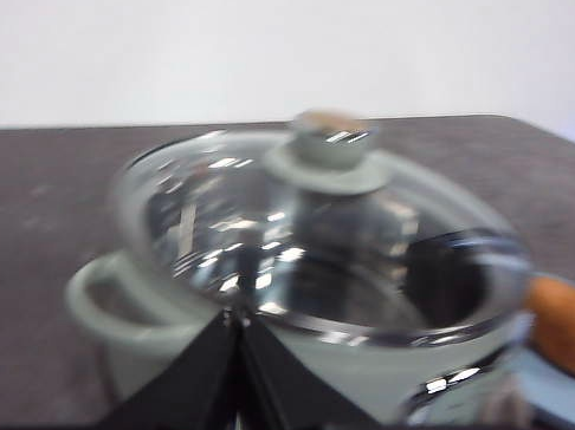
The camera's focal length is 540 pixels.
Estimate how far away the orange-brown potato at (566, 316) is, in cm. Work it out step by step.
Actual size ~ 6.9 cm
Edges: (566, 284), (566, 370)
Apparent size = 370 - 284 = 86 px
Depth = focal length * actual size / apparent size = 540 * 6.9 / 86 = 43.3 cm
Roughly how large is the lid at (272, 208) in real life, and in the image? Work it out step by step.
Actual size ~ 24.3 cm
Edges: (130, 165), (526, 285)
Apparent size = sqrt((526 - 130)**2 + (285 - 165)**2) = 414 px
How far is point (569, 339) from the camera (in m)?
0.414
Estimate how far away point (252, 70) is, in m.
0.866
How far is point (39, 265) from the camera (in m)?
0.472
